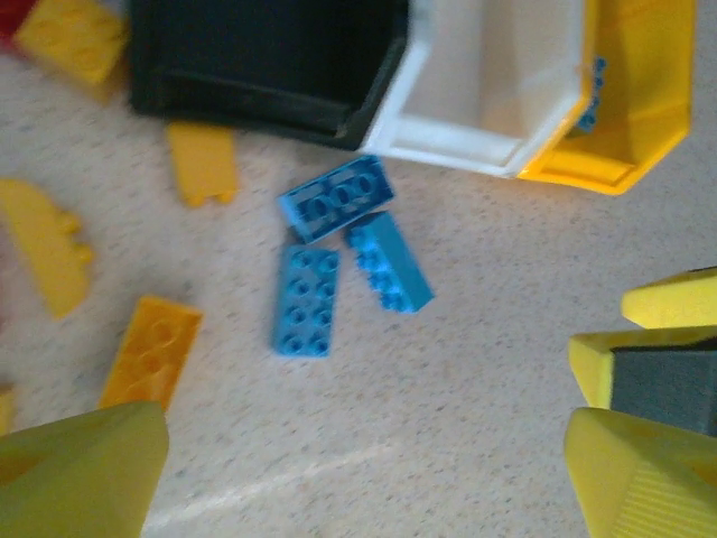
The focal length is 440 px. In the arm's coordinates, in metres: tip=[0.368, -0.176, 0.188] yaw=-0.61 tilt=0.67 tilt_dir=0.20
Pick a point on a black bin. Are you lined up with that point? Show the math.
Black bin: pixel (259, 107)
Going straight down, the gripper lands at: (220, 327)
Gap right in the image ≈ 0.012 m
Gap up in the image ≈ 0.115 m
Image right, in the arm's axes = (cos(yaw), sin(yaw)) = (cos(-0.61), sin(-0.61)) = (0.820, -0.573)
Image up, in the arm's axes = (-sin(yaw), cos(yaw)) = (0.573, 0.820)
Move = gap right × image right + gap up × image up = 0.012 × (0.820, -0.573) + 0.115 × (0.573, 0.820) = (0.076, 0.087) m
Target = tip + move = (0.368, -0.176) + (0.076, 0.087) = (0.444, -0.089) m
Distance to move = √(0.076² + 0.087²) = 0.116 m
Lined up (within 0.02 m)? 0.116 ≥ 0.02, so no
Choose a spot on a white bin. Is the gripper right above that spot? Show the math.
White bin: pixel (448, 147)
Going straight down, the gripper lands at: (220, 327)
Gap right in the image ≈ 0.130 m
Gap up in the image ≈ 0.109 m
Image right, in the arm's axes = (cos(yaw), sin(yaw)) = (cos(-0.61), sin(-0.61)) = (0.820, -0.573)
Image up, in the arm's axes = (-sin(yaw), cos(yaw)) = (0.573, 0.820)
Move = gap right × image right + gap up × image up = 0.130 × (0.820, -0.573) + 0.109 × (0.573, 0.820) = (0.169, 0.015) m
Target = tip + move = (0.368, -0.176) + (0.169, 0.015) = (0.537, -0.161) m
Distance to move = √(0.169² + 0.015²) = 0.170 m
Lined up (within 0.02 m)? 0.170 ≥ 0.02, so no
